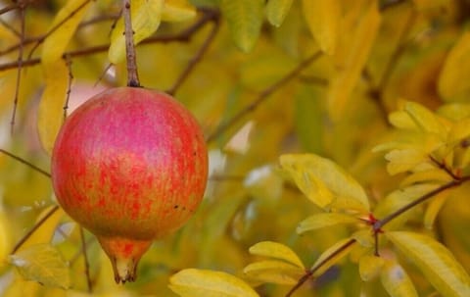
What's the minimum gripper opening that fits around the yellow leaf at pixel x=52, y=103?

1.4 cm

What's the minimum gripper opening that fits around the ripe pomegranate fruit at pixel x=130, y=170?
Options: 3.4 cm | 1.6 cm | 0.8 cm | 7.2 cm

7.2 cm

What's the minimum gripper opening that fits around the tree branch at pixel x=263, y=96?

0.6 cm

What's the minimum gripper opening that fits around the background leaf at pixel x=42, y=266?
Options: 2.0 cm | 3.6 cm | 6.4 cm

2.0 cm

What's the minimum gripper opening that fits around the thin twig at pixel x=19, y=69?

0.2 cm

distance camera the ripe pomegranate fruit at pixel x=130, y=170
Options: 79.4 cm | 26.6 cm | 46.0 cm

79.4 cm

